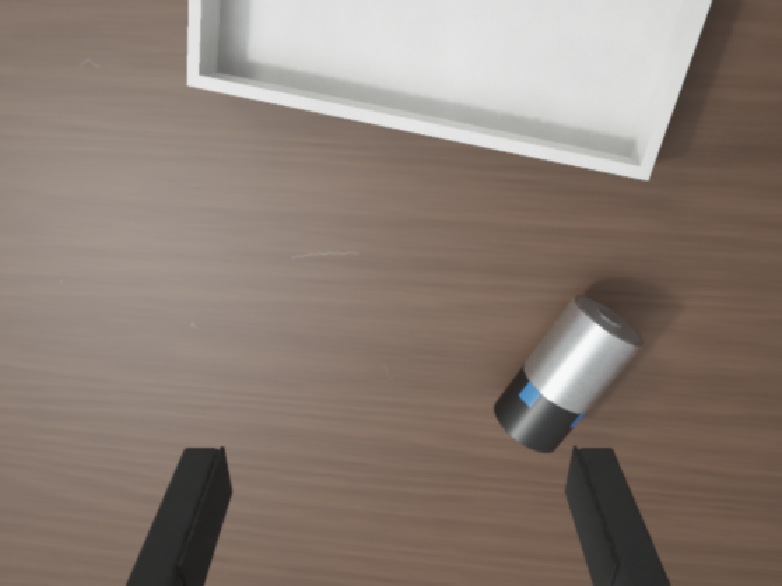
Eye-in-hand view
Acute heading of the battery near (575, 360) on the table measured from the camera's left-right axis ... 62°
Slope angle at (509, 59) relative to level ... 0°
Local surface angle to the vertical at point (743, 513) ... 90°
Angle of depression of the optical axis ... 67°
